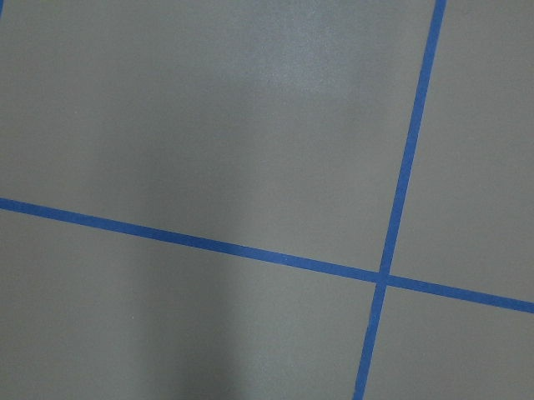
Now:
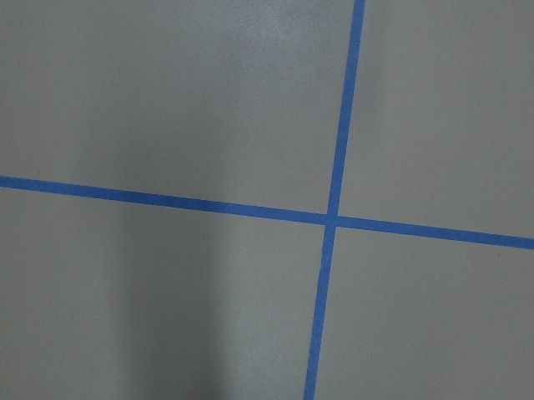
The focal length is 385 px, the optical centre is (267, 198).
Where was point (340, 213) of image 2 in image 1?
[392, 273]
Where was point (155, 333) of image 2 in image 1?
[201, 376]
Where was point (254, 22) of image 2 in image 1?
[322, 81]
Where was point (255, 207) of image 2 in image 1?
[309, 260]
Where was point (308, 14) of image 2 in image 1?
[375, 77]
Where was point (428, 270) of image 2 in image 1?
[473, 335]
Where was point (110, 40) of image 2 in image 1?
[182, 88]
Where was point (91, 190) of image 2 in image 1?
[151, 231]
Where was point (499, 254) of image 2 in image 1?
out of view
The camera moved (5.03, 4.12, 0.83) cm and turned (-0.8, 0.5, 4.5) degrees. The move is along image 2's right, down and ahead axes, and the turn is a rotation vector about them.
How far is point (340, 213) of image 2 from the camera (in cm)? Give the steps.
In image 1: (392, 273)
Lens distortion: small
Corrected for the turn = (392, 273) rotated by (0.8, -0.5, -4.5) degrees = (393, 257)
Disparity in x = 393 − 340 = 53 px
Pixels from centre = 393 − 267 = 126 px
Depth = (focal length × move right − pixels from centre × move ahead) / disparity = (385 × 5.03 − 126 × 0.83) / 53 = (1936.55 − 104.58) / 53 = 1831.97 / 53 = 34.6 cm
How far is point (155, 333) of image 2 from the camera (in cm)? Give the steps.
In image 1: (201, 376)
Lens distortion: small
Corrected for the turn = (201, 376) rotated by (0.8, -0.5, -4.5) degrees = (212, 374)
Disparity in x = 212 − 155 = 57 px
Pixels from centre = 212 − 267 = -55 px
Depth = (focal length × move right − pixels from centre × move ahead) / disparity = (385 × 5.03 − (-55) × 0.83) / 57 = (1936.55 − (-45.65)) / 57 = 1982.2 / 57 = 34.8 cm
